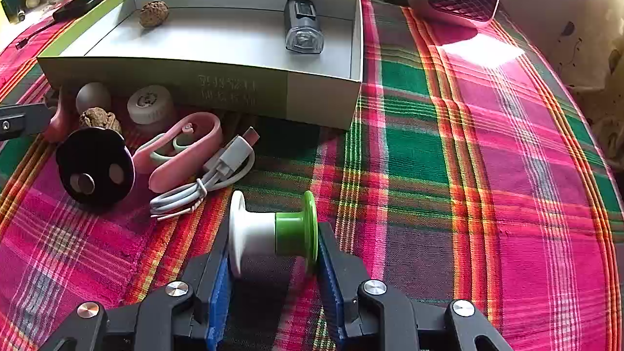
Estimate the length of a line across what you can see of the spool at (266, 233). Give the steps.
Physical span ~ 2.9 cm
Opposite edges: (229, 234), (317, 232)
Span in pixels = sqrt((317 - 229)**2 + (234 - 232)**2) = 88 px
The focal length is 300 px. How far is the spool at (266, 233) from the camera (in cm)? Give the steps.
Depth = focal length * physical span / span in pixels = 300 * 2.9 / 88 = 9.9 cm
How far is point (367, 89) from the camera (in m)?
0.19
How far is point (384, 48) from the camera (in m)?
0.23
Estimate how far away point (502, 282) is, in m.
0.10
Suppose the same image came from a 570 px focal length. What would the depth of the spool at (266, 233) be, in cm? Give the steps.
Depth = focal length * physical span / span in pixels = 570 * 2.9 / 88 = 18.8 cm
